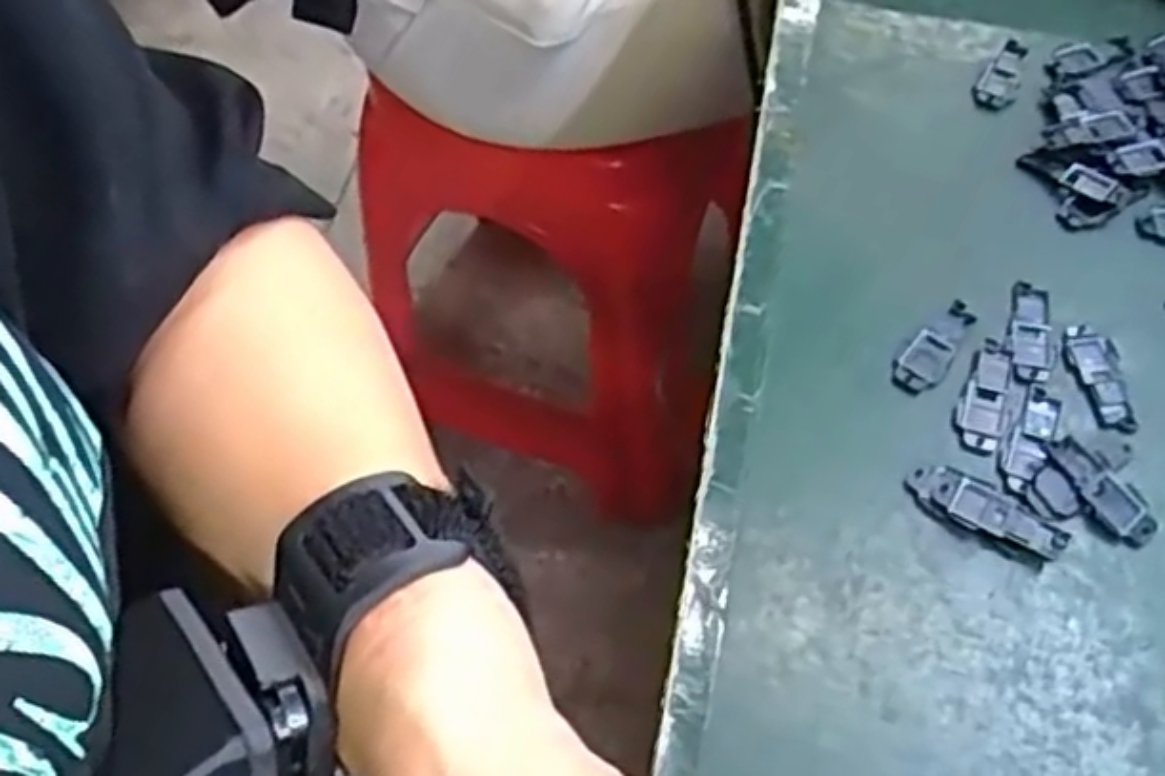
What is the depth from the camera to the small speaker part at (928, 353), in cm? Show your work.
Edge pixels: (970, 310), (900, 390)
Physical span parallel to the image plane ~ 3.5 cm
Span in pixels = sqrt((970 - 900)**2 + (390 - 310)**2) = 106 px
Focal length ~ 1110 px
Distance = focal length * physical span / span in pixels = 1110 * 3.5 / 106 = 36.7 cm
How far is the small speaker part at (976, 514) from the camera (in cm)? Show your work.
Edge pixels: (908, 478), (1064, 548)
Physical span parallel to the image plane ~ 5.2 cm
Span in pixels = sqrt((1064 - 908)**2 + (548 - 478)**2) = 171 px
Distance = focal length * physical span / span in pixels = 1110 * 5.2 / 171 = 33.8 cm
